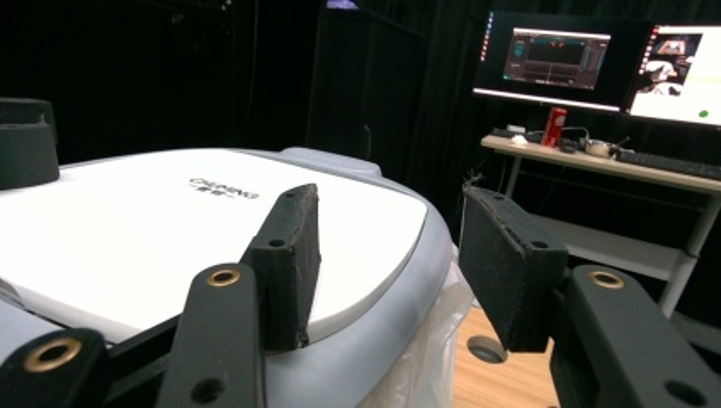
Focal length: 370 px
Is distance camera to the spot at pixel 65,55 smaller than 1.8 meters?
yep
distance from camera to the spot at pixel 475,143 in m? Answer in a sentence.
It's 2.0 meters away.
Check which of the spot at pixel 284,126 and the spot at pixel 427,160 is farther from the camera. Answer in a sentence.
The spot at pixel 427,160 is farther.
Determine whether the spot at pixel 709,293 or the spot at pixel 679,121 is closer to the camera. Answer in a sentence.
It's the spot at pixel 679,121.
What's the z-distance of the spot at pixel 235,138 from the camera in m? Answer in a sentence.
The spot at pixel 235,138 sits about 1.5 meters away.
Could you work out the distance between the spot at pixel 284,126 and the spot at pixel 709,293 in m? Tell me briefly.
roughly 2.0 meters
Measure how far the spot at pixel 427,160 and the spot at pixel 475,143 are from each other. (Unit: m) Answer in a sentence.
I get 0.3 meters.
